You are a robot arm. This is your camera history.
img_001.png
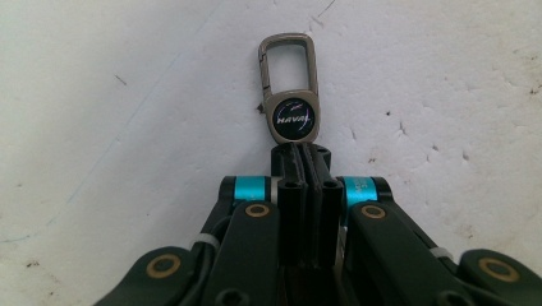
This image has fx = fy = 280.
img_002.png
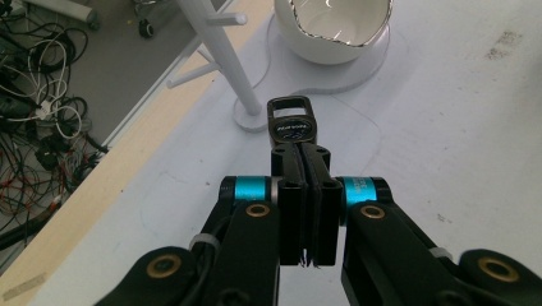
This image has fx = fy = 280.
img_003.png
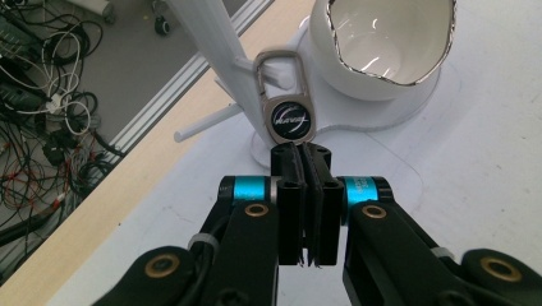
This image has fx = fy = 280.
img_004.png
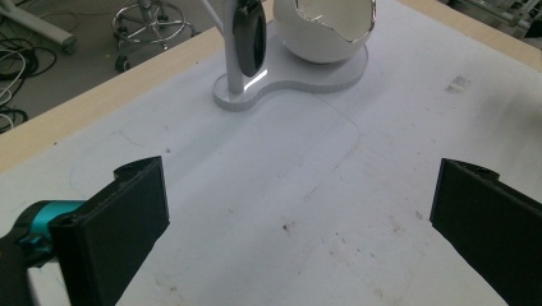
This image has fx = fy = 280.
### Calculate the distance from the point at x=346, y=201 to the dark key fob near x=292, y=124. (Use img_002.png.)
86 mm.

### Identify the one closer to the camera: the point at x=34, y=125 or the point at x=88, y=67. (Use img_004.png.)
The point at x=34, y=125.

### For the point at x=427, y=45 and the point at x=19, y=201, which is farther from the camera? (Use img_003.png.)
The point at x=19, y=201.

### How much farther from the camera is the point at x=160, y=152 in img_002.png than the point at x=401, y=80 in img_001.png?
272 mm.

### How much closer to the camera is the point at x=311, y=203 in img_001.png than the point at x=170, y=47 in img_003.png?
1100 mm.

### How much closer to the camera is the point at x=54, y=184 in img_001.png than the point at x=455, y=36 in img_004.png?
374 mm.

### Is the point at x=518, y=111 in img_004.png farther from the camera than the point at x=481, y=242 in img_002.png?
Yes.

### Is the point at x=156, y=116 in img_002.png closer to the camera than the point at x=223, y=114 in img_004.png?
No.

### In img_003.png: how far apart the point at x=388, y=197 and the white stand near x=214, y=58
104 mm.

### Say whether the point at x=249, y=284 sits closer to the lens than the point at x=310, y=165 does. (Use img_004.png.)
Yes.

